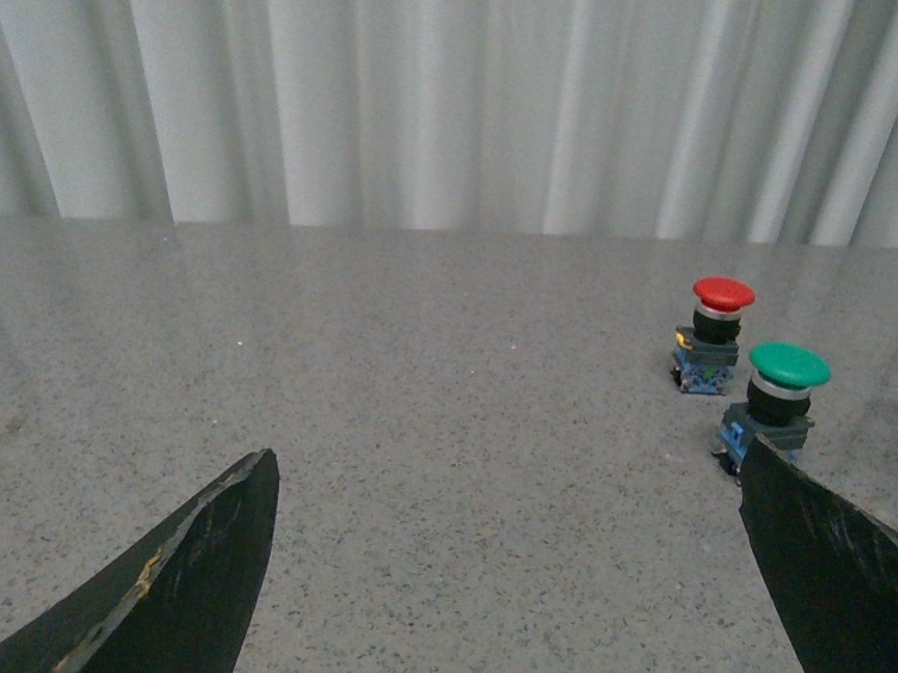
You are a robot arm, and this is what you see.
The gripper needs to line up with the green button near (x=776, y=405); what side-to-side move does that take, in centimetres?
16.1 centimetres to the right
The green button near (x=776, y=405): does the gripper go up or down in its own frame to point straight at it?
down
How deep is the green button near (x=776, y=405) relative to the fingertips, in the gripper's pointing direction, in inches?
6.1 inches
